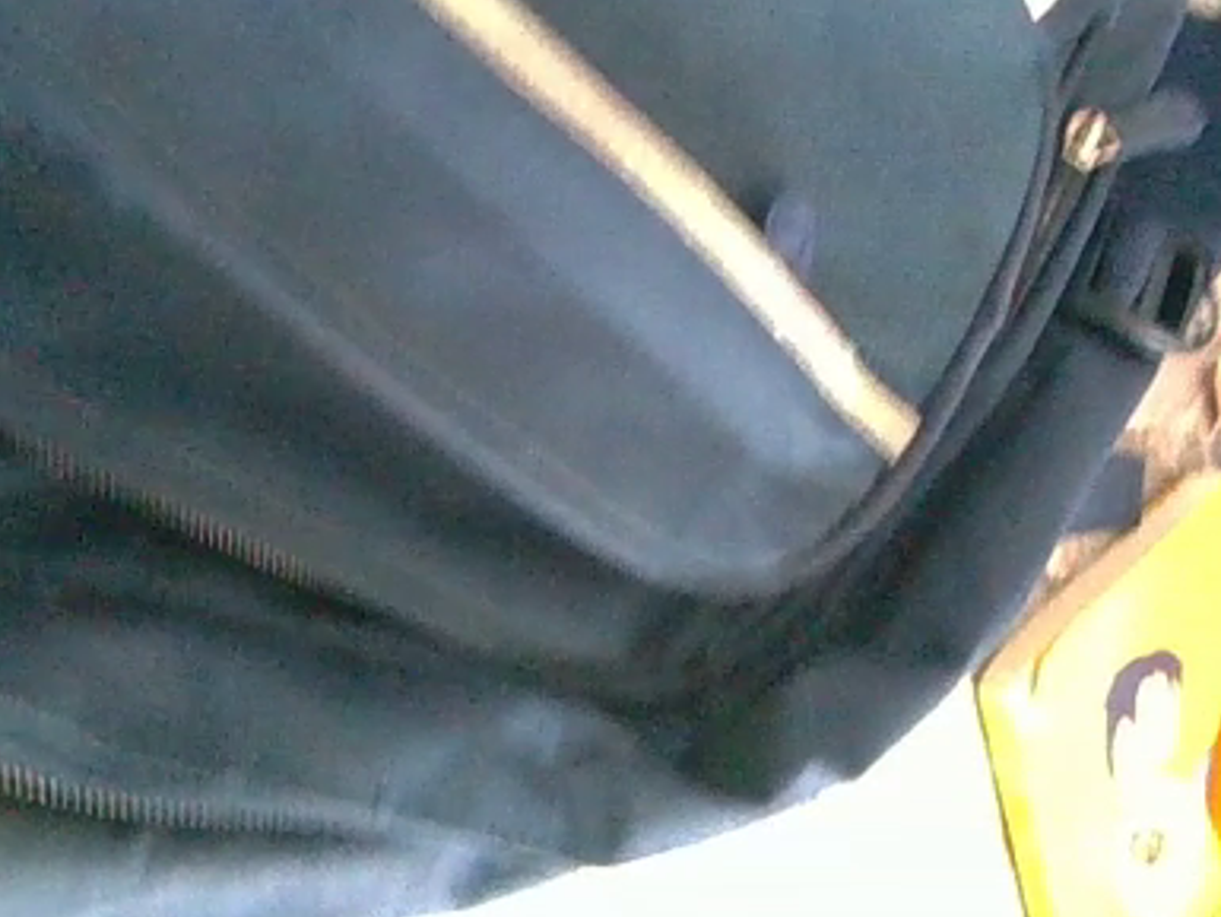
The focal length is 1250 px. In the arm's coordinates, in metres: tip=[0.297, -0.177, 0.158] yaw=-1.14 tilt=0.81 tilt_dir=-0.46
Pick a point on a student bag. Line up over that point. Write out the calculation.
Student bag: at (325, 166)
Spot straight below the gripper: (136, 569)
Offset right in the picture ≈ 0.024 m
Offset up in the picture ≈ 0.055 m
Picture right, in the arm's axes = (cos(yaw), sin(yaw)) = (cos(-1.14), sin(-1.14)) = (0.418, -0.909)
Picture up, in the arm's axes = (-sin(yaw), cos(yaw)) = (0.909, 0.418)
Move = offset right × picture right + offset up × picture up = 0.024 × (0.418, -0.909) + 0.055 × (0.909, 0.418) = (0.060, 0.001) m
Target = tip + move = (0.297, -0.177) + (0.060, 0.001) = (0.357, -0.176) m
Distance to move = √(0.060² + 0.001²) = 0.060 m
Lined up before the move (within 0.02 m)? 0.060 ≥ 0.02, so no
